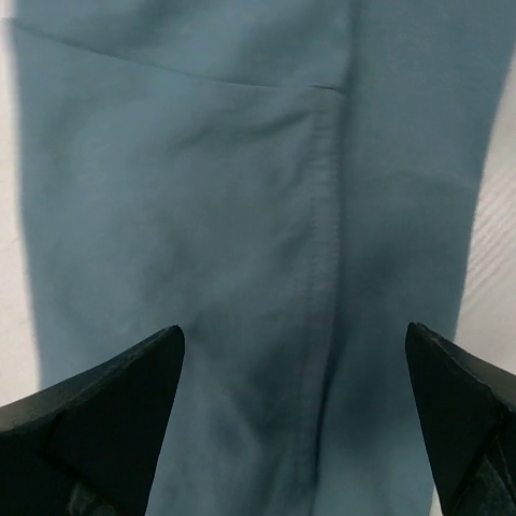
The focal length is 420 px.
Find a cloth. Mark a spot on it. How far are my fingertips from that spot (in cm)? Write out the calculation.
Where the fingertips would meet: pixel (295, 330), depth: about 14.8 cm
Cloth: pixel (251, 174), depth: about 17.7 cm
Ahead = object depth - fingertip depth = 17.7 - 14.8 = 2.9 cm
Right of the fingertips: about -2.0 cm
Down from the fingertips: about -6.1 cm
Total distance = sqrt(ahead^2 + right^2 + down^2) = sqrt(2.9^2 + (-2.0)^2 + (-6.1)^2) = 7.0 cm
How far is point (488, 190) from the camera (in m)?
0.17
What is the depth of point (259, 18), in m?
0.17
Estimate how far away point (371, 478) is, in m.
0.19
